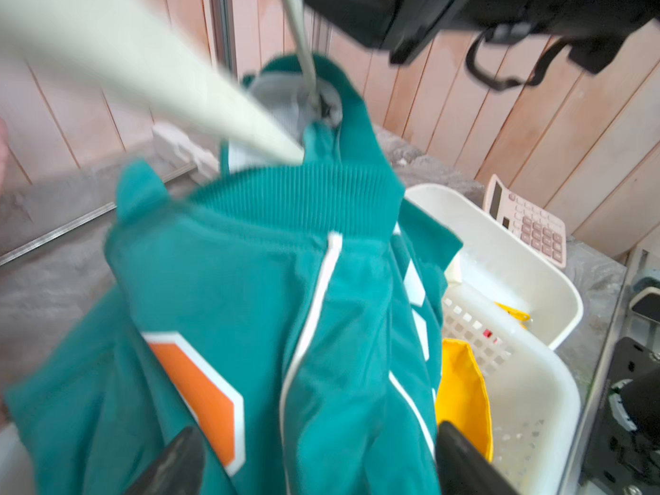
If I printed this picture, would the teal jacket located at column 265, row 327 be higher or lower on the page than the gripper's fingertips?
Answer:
higher
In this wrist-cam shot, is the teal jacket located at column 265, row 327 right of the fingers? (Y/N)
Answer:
N
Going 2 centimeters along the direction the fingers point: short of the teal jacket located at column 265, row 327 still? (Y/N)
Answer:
Y
